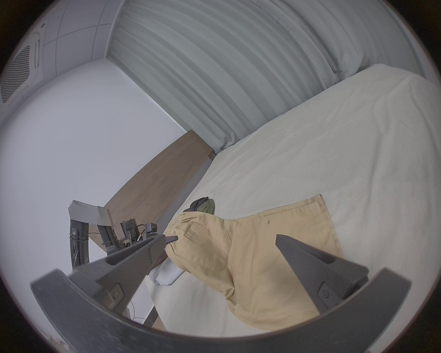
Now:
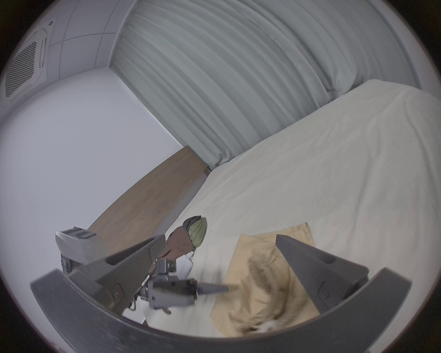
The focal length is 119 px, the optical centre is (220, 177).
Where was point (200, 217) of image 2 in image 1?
[207, 198]
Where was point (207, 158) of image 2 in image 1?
[212, 142]
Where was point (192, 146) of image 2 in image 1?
[196, 131]
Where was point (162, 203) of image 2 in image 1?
[169, 188]
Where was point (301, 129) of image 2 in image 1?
[309, 109]
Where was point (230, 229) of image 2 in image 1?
[239, 207]
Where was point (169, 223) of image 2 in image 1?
[176, 207]
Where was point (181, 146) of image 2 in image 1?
[185, 131]
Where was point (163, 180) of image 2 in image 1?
[168, 165]
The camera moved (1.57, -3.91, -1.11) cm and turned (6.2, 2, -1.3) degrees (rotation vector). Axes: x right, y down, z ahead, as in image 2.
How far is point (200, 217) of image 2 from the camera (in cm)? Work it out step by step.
In image 1: (207, 198)
Lens distortion: small
With the camera's turn undone = (207, 198) rotated by (-6.2, -2, 1.3) degrees = (202, 211)
Shift in y = 211 − 217 = -6 px, too small to triangulate
Depth ≈ 64.8 cm
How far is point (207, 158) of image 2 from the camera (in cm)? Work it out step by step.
In image 1: (212, 142)
Lens distortion: small
With the camera's turn undone = (212, 142) rotated by (-6.2, -2, 1.3) degrees = (209, 155)
Shift in y = 155 − 158 = -3 px, too small to triangulate
Depth ≈ 144.2 cm
